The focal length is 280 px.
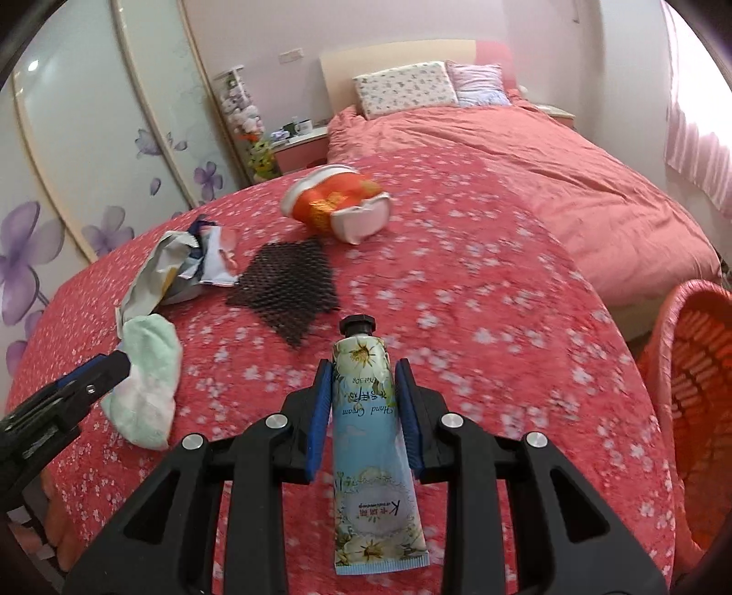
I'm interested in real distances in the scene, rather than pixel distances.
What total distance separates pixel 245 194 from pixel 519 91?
7.777 ft

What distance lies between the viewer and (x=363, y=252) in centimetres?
22.3

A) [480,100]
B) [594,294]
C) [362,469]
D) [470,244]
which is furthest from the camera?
[480,100]

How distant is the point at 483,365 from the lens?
0.139m

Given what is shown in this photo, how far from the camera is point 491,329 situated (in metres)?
0.153

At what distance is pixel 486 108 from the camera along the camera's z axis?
1427 mm

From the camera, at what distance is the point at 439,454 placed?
0.218 ft

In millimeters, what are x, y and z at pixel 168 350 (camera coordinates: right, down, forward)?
(-142, 37, 163)

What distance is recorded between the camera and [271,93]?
1631mm

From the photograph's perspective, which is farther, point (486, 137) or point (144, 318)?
point (486, 137)

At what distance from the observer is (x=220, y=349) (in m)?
0.183

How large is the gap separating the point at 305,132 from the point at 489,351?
2.077 meters

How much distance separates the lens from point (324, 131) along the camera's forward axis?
65.75 inches

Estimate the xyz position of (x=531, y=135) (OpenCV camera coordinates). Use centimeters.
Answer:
(82.1, -81.0, 105.1)

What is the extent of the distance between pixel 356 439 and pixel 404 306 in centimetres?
10.1

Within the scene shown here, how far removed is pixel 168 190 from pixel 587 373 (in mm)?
1735

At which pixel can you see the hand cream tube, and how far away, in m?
[373,440], 0.090 m

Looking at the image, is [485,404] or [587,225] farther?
[587,225]
